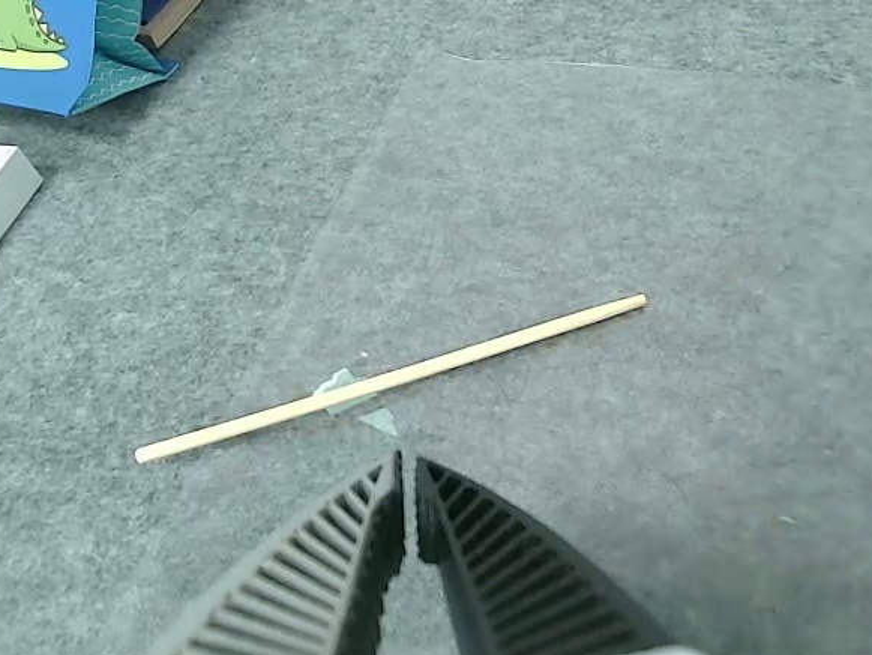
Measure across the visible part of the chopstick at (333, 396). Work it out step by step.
Actual span ≈ 19.3 cm
Edges: (136, 457), (646, 302)
Apparent span = √((646 - 136)² + (457 - 302)²) = 533 px
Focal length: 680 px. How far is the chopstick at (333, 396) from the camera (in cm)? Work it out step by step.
Depth = focal length · actual span / apparent span = 680 · 19.3 / 533 = 24.6 cm
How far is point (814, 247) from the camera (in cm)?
26.3
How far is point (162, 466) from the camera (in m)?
0.24
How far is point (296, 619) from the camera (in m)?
0.09
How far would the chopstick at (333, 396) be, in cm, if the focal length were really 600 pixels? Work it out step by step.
Depth = focal length · actual span / apparent span = 600 · 19.3 / 533 = 21.7 cm
